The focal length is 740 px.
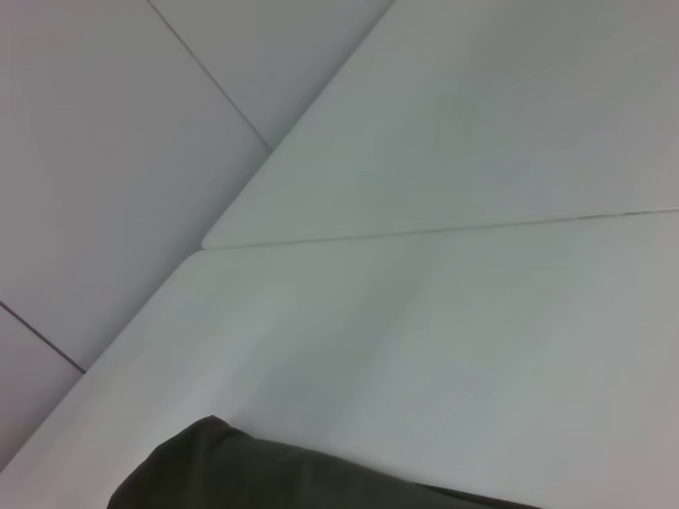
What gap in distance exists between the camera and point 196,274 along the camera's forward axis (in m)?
0.88

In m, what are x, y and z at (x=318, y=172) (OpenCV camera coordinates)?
(-0.025, -0.096, 0.868)

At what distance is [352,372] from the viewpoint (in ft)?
1.76

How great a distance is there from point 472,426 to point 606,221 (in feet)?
0.55

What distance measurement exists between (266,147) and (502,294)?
616 millimetres

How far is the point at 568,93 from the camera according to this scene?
2.100 feet

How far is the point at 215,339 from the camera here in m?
0.72

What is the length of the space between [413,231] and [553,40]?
0.847 feet

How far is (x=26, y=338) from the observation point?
2.775 feet

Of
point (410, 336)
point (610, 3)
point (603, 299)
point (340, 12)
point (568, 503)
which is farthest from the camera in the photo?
point (340, 12)

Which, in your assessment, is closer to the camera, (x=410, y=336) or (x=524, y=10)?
(x=410, y=336)

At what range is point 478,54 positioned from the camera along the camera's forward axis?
2.706 ft

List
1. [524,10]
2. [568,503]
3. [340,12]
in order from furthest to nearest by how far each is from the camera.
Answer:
[340,12], [524,10], [568,503]

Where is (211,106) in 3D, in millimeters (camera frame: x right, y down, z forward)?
(-168, -194, 981)

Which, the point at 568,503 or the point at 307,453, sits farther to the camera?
the point at 307,453

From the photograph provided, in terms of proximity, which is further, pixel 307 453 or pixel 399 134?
pixel 399 134

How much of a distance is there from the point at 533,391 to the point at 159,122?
0.66 m

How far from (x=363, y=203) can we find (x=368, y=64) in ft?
1.24

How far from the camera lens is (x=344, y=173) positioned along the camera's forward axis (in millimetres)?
815

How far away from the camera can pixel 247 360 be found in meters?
0.65

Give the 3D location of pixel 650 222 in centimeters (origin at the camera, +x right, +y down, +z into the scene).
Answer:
(19.2, -1.9, 46.0)

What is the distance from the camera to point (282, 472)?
18.71 inches

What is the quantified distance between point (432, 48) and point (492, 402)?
603mm
